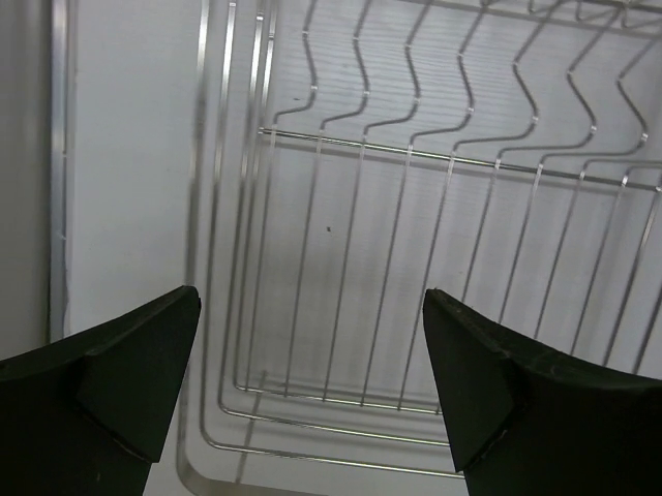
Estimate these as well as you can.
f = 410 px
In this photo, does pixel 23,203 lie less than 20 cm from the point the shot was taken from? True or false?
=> false
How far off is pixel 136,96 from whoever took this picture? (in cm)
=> 28.7
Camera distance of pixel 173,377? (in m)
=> 0.127
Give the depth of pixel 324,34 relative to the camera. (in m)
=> 0.276
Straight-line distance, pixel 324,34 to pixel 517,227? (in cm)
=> 19.9
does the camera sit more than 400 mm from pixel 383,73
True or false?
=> false
